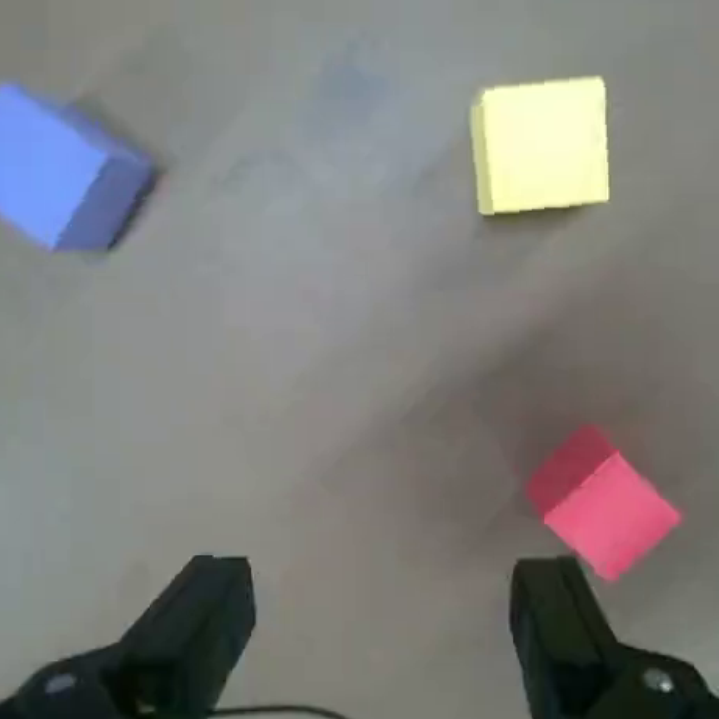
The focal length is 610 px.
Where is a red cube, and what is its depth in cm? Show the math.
Location: (604, 504)
Opposite edges: (551, 456), (646, 551)
Span in pixels = sqrt((646 - 551)^2 + (551 - 456)^2) = 134 px
Real span ≈ 8.1 cm
Depth = focal length * real span / span in pixels = 610 * 8.1 / 134 = 36.9 cm
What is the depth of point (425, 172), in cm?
36.4
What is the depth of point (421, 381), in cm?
39.2
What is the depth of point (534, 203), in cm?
31.3
